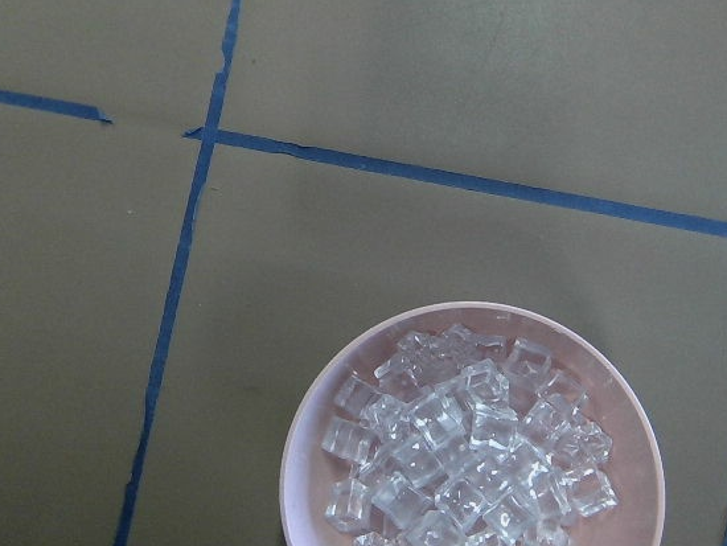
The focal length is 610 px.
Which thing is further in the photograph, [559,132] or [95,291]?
[95,291]

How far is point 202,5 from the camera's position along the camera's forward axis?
1.477ft

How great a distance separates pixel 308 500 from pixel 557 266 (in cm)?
22.2

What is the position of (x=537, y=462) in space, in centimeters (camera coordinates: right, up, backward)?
(10.2, -11.1, -35.4)

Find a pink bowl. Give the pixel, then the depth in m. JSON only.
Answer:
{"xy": [303, 495], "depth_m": 0.355}

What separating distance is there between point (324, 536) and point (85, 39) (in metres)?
0.388

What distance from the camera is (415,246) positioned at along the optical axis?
1.395 feet

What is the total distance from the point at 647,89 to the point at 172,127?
334 millimetres

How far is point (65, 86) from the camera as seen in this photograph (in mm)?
457

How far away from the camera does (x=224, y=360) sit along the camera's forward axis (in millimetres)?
435

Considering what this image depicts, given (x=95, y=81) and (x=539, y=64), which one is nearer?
(x=539, y=64)

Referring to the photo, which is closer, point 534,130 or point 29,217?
point 534,130

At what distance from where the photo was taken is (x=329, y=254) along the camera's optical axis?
0.431 metres

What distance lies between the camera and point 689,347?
40.2 cm

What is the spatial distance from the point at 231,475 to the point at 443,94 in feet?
1.001

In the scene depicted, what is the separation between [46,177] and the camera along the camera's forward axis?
0.455 m

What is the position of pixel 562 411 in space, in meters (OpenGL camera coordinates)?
(0.119, -0.083, -0.360)

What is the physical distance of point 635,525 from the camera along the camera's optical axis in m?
0.327
